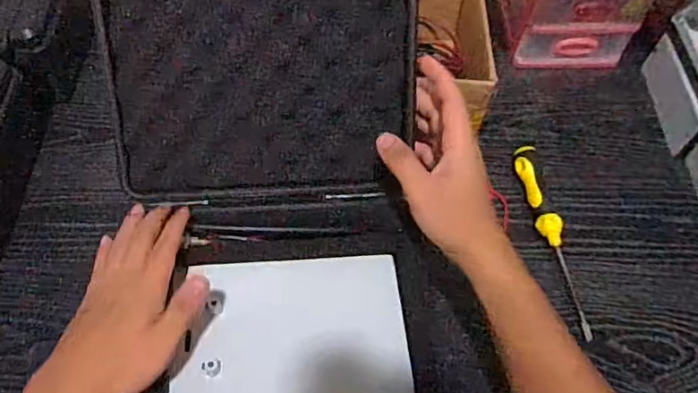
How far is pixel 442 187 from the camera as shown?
446 mm

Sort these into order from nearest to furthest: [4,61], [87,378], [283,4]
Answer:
1. [87,378]
2. [283,4]
3. [4,61]

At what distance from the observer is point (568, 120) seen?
0.71 m

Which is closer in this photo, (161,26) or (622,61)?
(161,26)

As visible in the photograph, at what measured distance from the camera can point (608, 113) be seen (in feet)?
2.36

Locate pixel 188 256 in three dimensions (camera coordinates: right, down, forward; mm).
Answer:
(-148, 55, 493)

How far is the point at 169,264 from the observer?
437 millimetres

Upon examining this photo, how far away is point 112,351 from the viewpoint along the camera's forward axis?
38.9cm

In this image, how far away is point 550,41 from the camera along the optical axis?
2.406 ft

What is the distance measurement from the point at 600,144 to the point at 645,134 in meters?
0.05

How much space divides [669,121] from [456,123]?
14.62 inches

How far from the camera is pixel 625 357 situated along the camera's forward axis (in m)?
0.58

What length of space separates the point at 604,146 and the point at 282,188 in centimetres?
39.4

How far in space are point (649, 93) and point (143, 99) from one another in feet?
1.96

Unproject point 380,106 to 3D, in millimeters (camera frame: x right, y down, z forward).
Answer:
(27, -82, 519)

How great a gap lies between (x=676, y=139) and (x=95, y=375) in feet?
2.15

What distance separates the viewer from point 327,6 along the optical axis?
49.8cm

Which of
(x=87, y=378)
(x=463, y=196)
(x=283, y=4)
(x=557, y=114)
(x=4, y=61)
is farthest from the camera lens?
(x=557, y=114)

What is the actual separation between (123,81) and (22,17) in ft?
0.85

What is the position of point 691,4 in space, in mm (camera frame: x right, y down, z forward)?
(373, -214, 677)

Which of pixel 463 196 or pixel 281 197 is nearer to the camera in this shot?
pixel 463 196

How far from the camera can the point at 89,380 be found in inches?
14.93

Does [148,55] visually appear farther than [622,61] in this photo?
No
